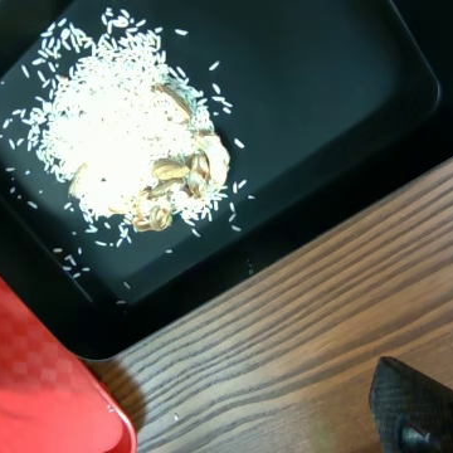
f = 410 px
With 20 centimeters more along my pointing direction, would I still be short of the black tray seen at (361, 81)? no
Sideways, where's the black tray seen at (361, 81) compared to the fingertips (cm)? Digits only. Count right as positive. +9.8
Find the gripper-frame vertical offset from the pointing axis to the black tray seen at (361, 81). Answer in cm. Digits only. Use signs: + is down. -5.2
